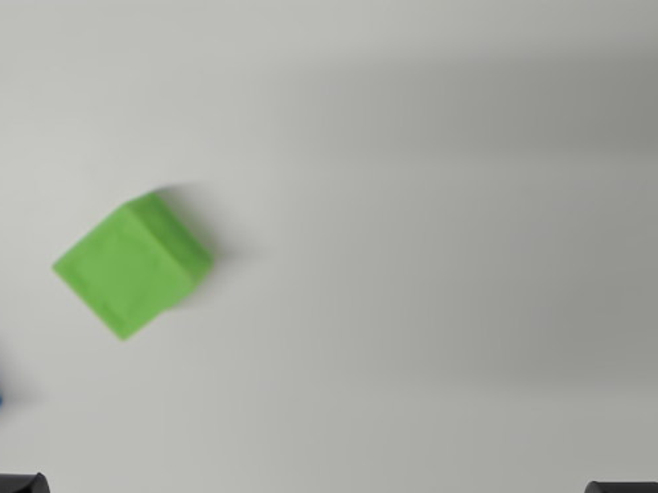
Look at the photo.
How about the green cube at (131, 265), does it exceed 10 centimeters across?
no
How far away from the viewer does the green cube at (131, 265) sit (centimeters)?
35.5
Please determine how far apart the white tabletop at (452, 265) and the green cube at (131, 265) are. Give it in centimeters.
18.5
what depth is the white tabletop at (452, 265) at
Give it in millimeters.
402
